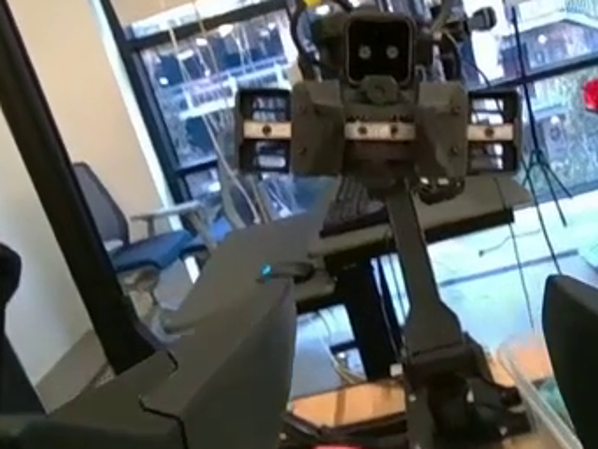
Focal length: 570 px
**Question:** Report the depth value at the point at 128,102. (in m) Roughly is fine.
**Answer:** 3.69 m

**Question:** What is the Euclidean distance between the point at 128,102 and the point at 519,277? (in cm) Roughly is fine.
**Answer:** 258 cm

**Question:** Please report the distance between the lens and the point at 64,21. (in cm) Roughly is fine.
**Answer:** 352 cm

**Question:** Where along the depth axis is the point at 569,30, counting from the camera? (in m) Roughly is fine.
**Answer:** 3.25 m

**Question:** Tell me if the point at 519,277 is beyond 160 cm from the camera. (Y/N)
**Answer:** Y

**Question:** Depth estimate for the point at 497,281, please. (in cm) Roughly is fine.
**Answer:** 290 cm

